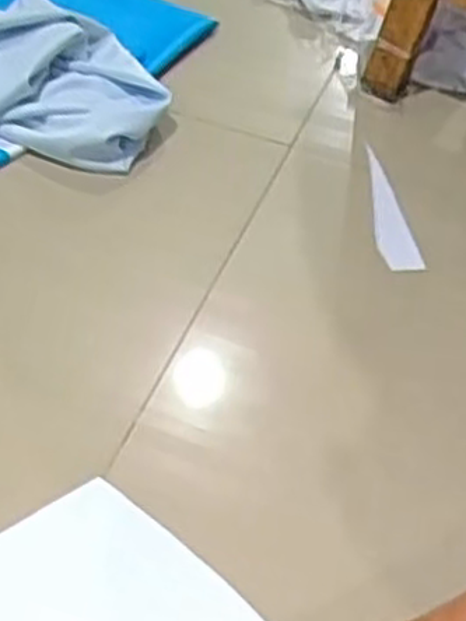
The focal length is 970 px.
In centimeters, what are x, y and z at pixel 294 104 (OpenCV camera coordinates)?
(4.9, -16.7, 79.8)

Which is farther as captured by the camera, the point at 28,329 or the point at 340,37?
the point at 340,37

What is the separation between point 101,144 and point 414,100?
11.27 inches

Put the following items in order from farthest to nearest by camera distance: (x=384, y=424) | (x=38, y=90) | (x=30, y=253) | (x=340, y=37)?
(x=340, y=37) → (x=38, y=90) → (x=30, y=253) → (x=384, y=424)

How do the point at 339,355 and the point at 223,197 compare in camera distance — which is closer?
the point at 339,355

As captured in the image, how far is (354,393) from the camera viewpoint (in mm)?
615

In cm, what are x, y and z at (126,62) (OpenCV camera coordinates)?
(-8.7, -20.1, 79.1)

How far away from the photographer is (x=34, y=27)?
778mm

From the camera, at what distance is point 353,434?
1.946 ft

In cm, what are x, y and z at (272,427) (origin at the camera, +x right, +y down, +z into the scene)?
(2.3, 7.0, 58.5)

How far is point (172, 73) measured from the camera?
0.805 metres

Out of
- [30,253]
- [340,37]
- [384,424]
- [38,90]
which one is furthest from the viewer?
[340,37]

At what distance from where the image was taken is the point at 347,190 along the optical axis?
29.01 inches

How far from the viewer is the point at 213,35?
867mm

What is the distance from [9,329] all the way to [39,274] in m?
0.052

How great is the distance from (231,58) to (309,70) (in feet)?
0.226

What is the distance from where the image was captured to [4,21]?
30.98 inches

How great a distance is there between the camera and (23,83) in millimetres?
730

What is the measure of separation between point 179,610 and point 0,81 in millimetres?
434

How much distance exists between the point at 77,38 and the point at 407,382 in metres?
0.392

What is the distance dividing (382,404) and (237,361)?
0.314 feet

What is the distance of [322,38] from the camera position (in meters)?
0.888
